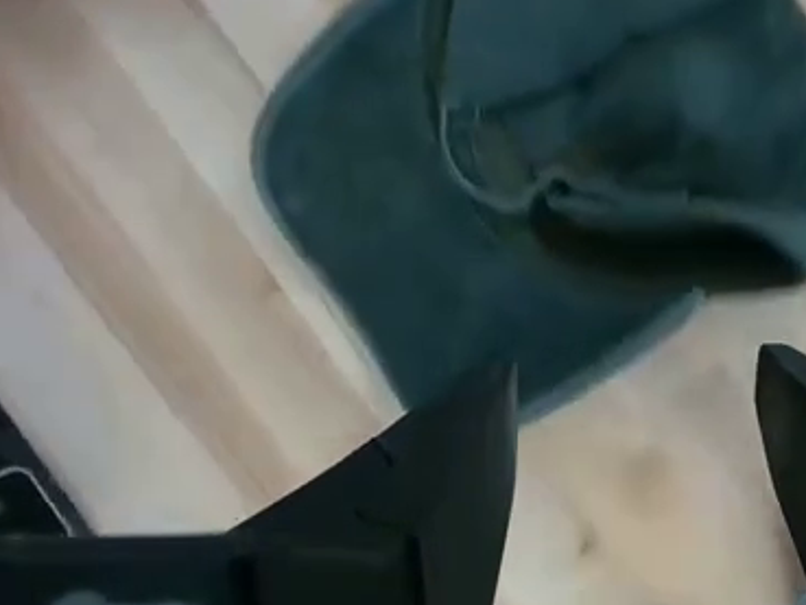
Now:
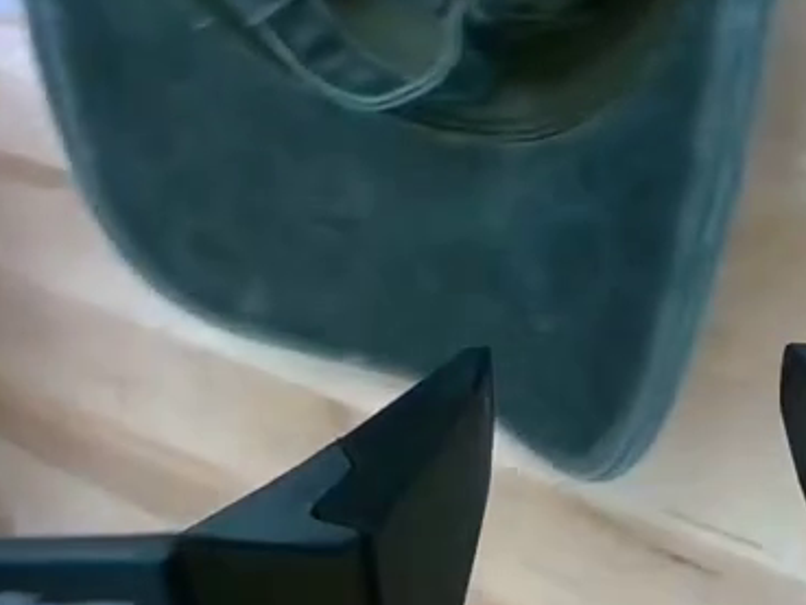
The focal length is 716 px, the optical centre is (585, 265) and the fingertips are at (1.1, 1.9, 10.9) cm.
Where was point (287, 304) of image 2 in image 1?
[309, 216]
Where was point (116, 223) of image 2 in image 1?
[271, 118]
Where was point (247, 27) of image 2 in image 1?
[437, 104]
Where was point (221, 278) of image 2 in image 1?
[290, 179]
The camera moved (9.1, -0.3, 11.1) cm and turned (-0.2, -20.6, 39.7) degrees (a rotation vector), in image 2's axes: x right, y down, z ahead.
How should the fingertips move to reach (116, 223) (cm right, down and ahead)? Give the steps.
Match in image 1: (271, 118)
Lens distortion: small
With the camera's turn undone = (271, 118) rotated by (0.2, 20.6, -39.7) degrees = (509, 261)
Shift in x = 509 - 116 = 393 px
Pixels from centre = 509 - 585 = -76 px
Depth = (focal length * move right - pixels from centre * move ahead) / shift = (716 * 9.1 - (-76) * 11.1) / 393 = (6515.6 - (-843.6)) / 393 = 7359.2 / 393 = 18.7 cm
Right of the camera ≈ -12.4 cm
Down from the camera ≈ -1.1 cm
From the fingertips = (right, down, depth) - fingertips = (-12.4, -1.1, 18.7) - (1.1, 1.9, 10.9) = (-13.5, -3.0, 7.8) cm
Between the fingers? no
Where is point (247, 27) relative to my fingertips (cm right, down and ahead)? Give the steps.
Match in image 1: (437, 104)
Lens distortion: small
With the camera's turn undone = (437, 104) rotated by (0.2, 20.6, -39.7) degrees = (610, 150)
Shift in x = 610 - 247 = 363 px
Pixels from centre = 610 - 585 = 25 px
Depth = (focal length * move right - pixels from centre * move ahead) / shift = (716 * 9.1 - 25 * 11.1) / 363 = (6515.6 - 277.5) / 363 = 6238.1 / 363 = 17.2 cm
Right of the camera = (x - centre x) * depth / focal length = (247 - 585) * 17.2 / 716 = -8.1 cm
Down from the camera = (y - centre y) * depth / focal length = (27 - 265) * 17.2 / 716 = -5.7 cm
From the fingertips = (right, down, depth) - fingertips = (-8.1, -5.7, 17.2) - (1.1, 1.9, 10.9) = (-9.2, -7.6, 6.3) cm
Between the fingers? no
